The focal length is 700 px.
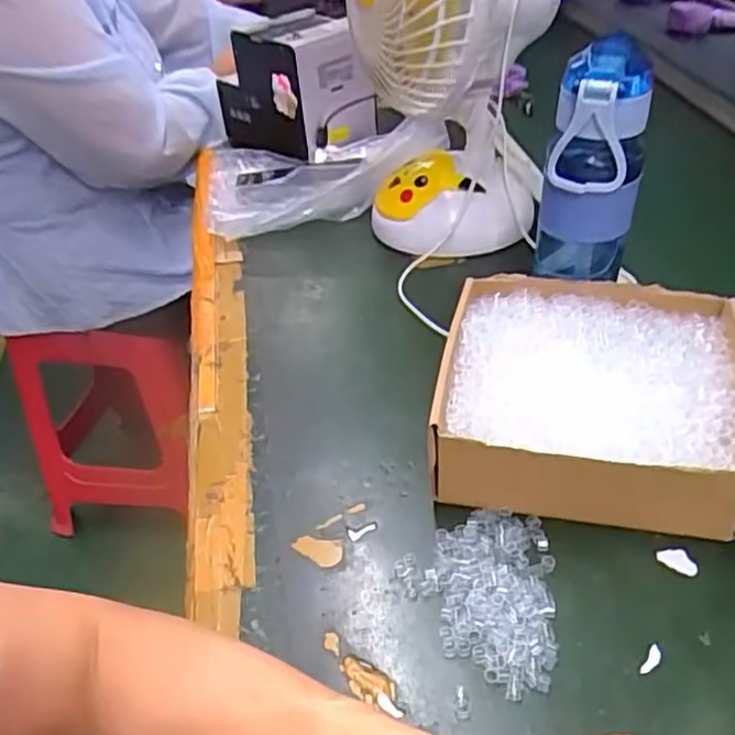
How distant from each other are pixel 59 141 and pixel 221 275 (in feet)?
1.063

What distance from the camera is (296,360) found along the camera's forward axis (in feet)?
2.071

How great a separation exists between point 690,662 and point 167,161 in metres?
0.828

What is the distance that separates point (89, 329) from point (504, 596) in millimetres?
866

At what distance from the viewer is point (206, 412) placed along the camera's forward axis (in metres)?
0.568

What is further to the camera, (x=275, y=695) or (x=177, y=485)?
(x=177, y=485)

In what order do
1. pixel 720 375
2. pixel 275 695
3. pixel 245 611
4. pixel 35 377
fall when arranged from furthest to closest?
1. pixel 35 377
2. pixel 720 375
3. pixel 245 611
4. pixel 275 695

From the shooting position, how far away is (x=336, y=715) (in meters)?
0.302

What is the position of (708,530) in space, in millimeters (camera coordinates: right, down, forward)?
(222, 108, 435)

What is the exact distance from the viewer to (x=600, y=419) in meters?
0.453

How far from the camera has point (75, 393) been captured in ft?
4.830

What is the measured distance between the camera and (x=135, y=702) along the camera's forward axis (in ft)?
1.034

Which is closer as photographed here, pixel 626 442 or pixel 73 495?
pixel 626 442

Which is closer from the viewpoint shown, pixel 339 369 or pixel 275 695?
pixel 275 695

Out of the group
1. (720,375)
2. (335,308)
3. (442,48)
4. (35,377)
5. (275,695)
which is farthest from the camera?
(35,377)

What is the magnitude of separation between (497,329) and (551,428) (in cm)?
11.6

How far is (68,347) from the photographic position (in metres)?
1.151

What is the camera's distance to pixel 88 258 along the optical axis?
1040 mm

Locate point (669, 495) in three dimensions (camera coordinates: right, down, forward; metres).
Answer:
(0.190, 0.082, 0.425)

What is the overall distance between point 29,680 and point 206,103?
83.4 cm

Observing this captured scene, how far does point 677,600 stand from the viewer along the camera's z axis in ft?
1.347

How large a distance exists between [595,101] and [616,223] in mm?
91

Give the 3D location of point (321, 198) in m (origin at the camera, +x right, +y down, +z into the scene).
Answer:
(-0.049, -0.178, 0.813)
